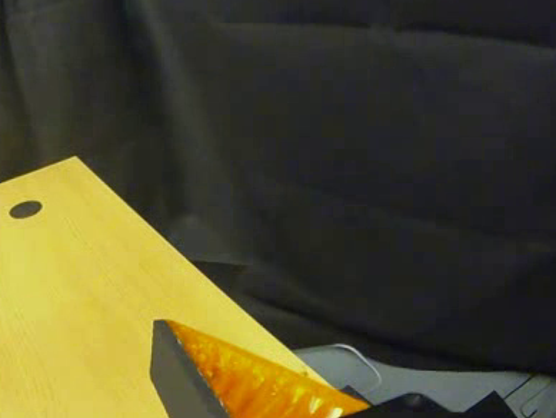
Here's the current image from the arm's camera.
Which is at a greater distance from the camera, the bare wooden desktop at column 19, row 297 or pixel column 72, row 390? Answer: The farther one is the bare wooden desktop at column 19, row 297.
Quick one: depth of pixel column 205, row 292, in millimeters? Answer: The camera is 485 millimeters from pixel column 205, row 292.
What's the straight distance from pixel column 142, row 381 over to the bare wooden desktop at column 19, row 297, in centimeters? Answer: It comes to 20.9 centimeters.
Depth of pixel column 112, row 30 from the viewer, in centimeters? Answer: Pixel column 112, row 30 sits about 94.7 centimeters away.
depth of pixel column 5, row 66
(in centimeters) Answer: About 77.5 centimeters.
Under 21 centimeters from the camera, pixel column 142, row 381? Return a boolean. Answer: False
